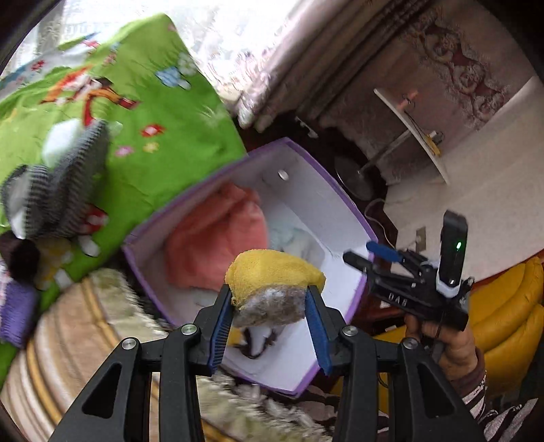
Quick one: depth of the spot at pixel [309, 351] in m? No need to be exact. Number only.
0.24
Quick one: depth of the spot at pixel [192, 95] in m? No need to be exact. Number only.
0.25
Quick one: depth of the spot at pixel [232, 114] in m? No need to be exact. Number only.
1.08
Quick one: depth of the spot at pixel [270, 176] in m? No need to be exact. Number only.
0.41
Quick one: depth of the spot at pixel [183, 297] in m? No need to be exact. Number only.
0.27
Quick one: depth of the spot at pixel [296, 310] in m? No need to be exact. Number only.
0.11
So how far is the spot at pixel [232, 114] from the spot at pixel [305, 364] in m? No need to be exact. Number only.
1.25
